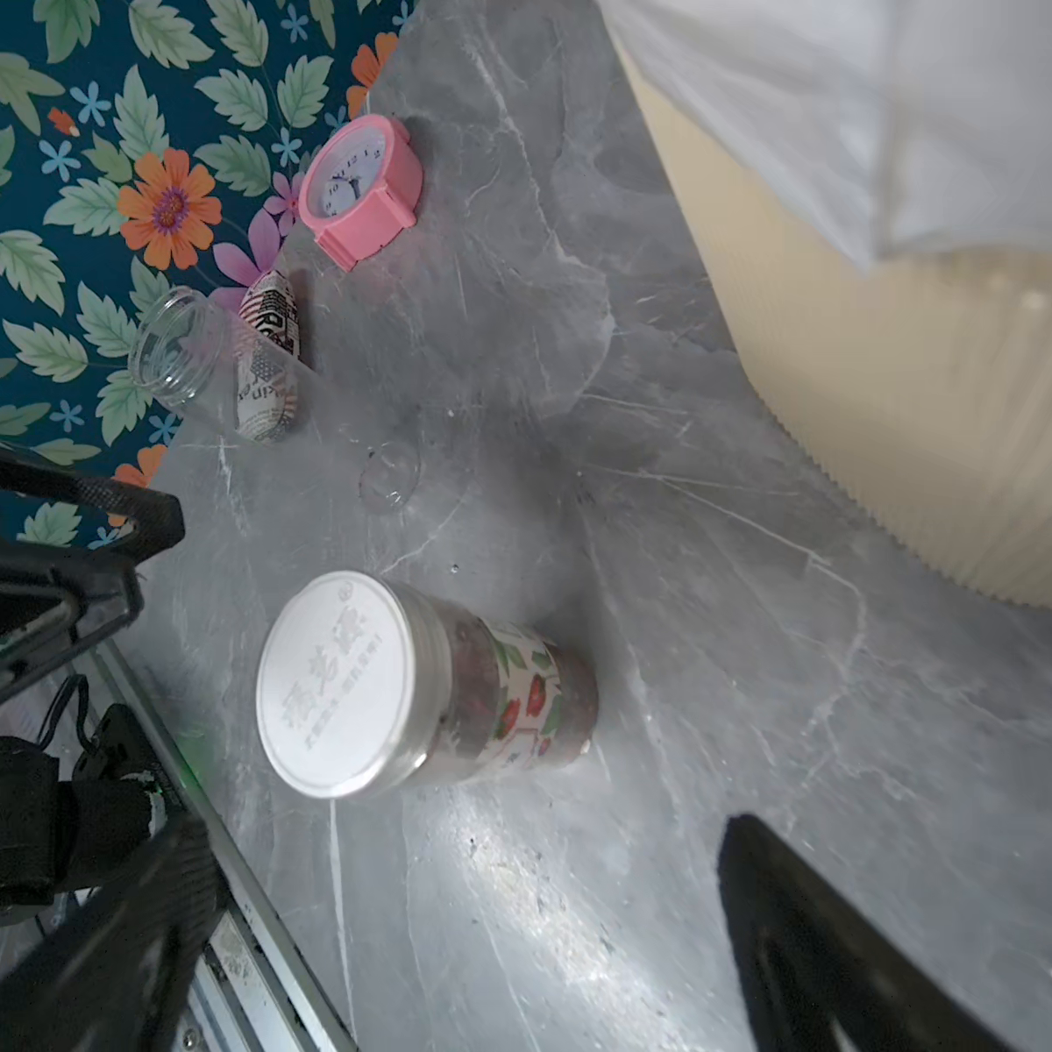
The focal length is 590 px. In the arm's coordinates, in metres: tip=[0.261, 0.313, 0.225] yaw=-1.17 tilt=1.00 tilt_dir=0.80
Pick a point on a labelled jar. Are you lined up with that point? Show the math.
Labelled jar: pixel (404, 688)
Spot straight below the gripper: (699, 819)
Gap right in the image: about -0.045 m
Gap up in the image: about 0.034 m
Image right, in the arm's axes = (cos(yaw), sin(yaw)) = (cos(-1.17), sin(-1.17)) = (0.390, -0.921)
Image up, in the arm's axes = (-sin(yaw), cos(yaw)) = (0.921, 0.390)
Move = gap right * image right + gap up * image up = -0.045 * (0.390, -0.921) + 0.034 * (0.921, 0.390) = (0.014, 0.055) m
Target = tip + move = (0.261, 0.313) + (0.014, 0.055) = (0.275, 0.368) m
Distance to move = sqrt(0.014^2 + 0.055^2) = 0.057 m
Lined up (within 0.02 m)? 0.057 >= 0.02, so no
